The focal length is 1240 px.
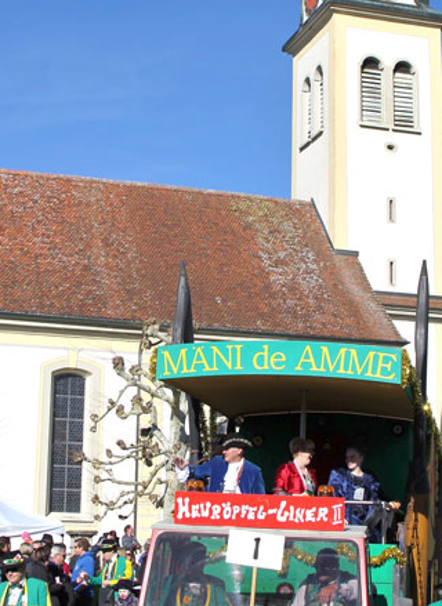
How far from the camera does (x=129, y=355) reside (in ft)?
108

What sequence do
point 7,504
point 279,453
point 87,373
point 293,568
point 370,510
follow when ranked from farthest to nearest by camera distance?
point 87,373 → point 7,504 → point 279,453 → point 370,510 → point 293,568

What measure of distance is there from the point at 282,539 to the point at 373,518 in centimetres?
161

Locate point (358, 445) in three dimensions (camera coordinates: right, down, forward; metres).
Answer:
(1.43, 1.47, 12.90)

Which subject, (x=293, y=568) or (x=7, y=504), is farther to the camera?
(x=7, y=504)

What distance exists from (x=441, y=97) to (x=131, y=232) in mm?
12846

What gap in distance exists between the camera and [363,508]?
11117 mm

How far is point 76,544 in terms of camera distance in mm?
19688

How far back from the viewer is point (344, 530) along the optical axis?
933 cm

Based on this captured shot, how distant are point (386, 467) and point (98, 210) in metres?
24.7

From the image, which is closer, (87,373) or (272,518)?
(272,518)

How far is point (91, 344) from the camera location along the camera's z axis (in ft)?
108

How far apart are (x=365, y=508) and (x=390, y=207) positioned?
1180 inches

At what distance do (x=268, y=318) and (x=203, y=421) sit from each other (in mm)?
21345

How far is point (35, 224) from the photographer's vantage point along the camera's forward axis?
35.1 meters

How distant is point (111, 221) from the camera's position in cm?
3638

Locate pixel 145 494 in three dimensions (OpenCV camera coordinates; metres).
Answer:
(-1.82, 4.64, 30.07)

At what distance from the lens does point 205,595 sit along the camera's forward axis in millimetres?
9094

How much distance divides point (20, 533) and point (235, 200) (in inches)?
793

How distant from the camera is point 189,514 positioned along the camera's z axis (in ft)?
31.2

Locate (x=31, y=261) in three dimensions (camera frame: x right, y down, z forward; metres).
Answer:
(-5.19, -1.13, 33.69)

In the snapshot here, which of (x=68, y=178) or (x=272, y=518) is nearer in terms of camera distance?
(x=272, y=518)

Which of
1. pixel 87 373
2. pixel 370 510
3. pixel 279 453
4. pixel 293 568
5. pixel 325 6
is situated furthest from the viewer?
pixel 325 6
